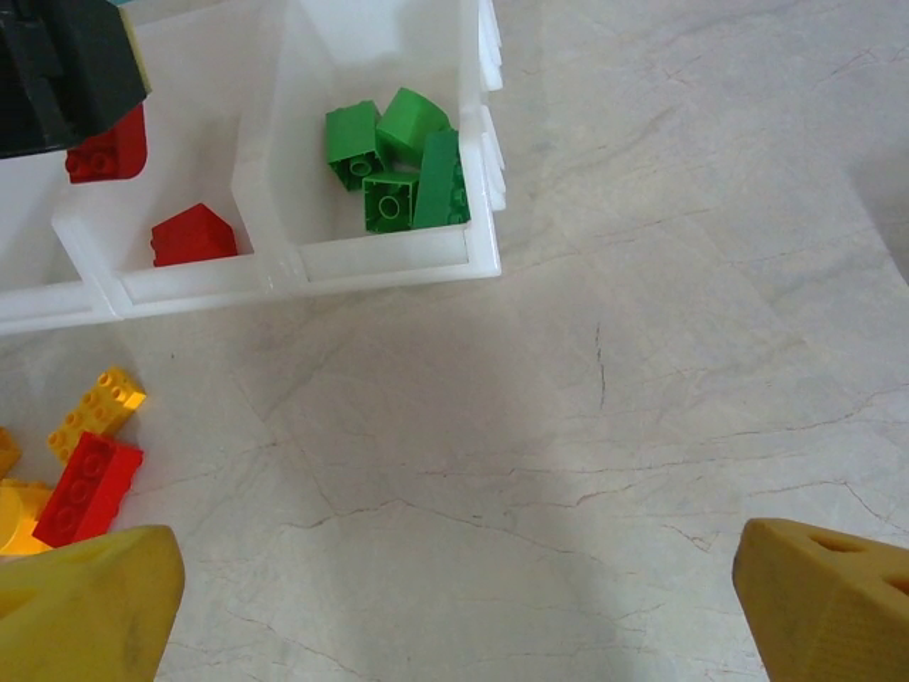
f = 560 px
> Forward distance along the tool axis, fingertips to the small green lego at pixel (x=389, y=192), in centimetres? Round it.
The small green lego at pixel (x=389, y=192): 26 cm.
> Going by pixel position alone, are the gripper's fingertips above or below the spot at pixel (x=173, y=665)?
The gripper's fingertips appear above the spot at pixel (x=173, y=665) in the shot.
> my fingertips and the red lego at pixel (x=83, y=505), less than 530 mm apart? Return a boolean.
True
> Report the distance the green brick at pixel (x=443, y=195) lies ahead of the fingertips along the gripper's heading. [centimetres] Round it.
24 cm ahead.
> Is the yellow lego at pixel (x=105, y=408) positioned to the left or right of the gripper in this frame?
I'm going with left.
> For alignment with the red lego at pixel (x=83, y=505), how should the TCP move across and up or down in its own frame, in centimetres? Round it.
Aligning the claw with the red lego at pixel (x=83, y=505) in the gripper's frame takes 21 cm to the left and 15 cm down.
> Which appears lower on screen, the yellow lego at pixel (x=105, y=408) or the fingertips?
In the image, the fingertips appear lower than the yellow lego at pixel (x=105, y=408).
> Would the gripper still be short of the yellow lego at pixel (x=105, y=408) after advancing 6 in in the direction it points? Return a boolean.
True
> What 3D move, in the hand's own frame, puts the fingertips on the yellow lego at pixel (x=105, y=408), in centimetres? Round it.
Move 22 cm to the left, 12 cm down and 22 cm forward.
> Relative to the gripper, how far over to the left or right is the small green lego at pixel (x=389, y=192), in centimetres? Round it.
Just about 4 cm to the left.
